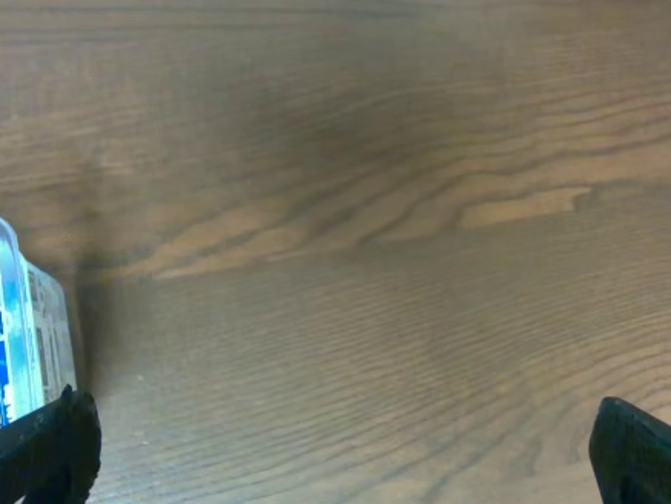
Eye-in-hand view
Can you tell how far the spot at (473, 53) is from the camera in cm? Roughly is fine.
43 cm
Work out how far the spot at (40, 69) is from the camera's viewpoint. Report lengths in cm. Roughly is fine.
37 cm
Between the spot at (329, 168) and the spot at (175, 455), which is further from where the shot was taken?
The spot at (329, 168)
